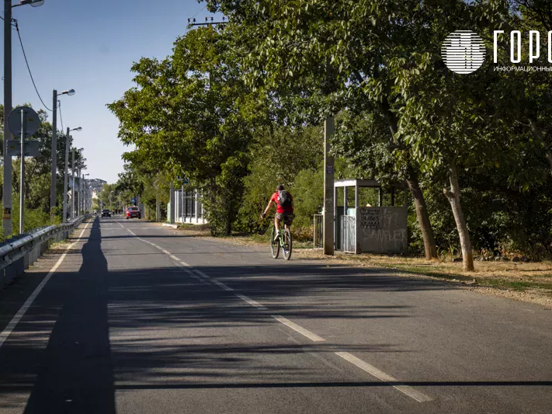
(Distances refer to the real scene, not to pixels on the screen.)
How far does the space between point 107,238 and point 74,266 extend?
16.6 metres

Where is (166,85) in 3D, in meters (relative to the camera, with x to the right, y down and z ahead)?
(-5.89, -6.51, 38.14)

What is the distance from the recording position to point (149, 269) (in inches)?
641

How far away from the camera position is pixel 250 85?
55.4 ft

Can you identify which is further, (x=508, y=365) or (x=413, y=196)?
(x=413, y=196)

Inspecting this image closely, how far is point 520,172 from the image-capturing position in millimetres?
15955

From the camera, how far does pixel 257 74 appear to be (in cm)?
1643

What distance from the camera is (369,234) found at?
21.8m

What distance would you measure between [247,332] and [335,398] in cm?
279

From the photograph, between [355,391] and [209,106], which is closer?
[355,391]

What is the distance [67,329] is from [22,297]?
3398mm

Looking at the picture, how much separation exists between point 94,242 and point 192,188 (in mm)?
12796

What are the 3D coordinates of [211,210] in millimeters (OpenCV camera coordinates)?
(-3451, 208, 37967)

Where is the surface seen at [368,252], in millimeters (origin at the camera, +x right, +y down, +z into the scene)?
(2880, 1404, 22055)

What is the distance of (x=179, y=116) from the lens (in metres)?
37.4

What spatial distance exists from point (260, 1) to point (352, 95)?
13.7ft

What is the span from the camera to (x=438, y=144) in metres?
14.0

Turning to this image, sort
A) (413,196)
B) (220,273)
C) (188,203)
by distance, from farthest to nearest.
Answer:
(188,203), (413,196), (220,273)

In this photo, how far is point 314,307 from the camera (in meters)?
10.0

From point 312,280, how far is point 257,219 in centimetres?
1927

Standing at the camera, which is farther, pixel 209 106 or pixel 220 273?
pixel 209 106

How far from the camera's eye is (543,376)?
19.9 ft

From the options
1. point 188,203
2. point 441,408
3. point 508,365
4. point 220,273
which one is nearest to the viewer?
point 441,408
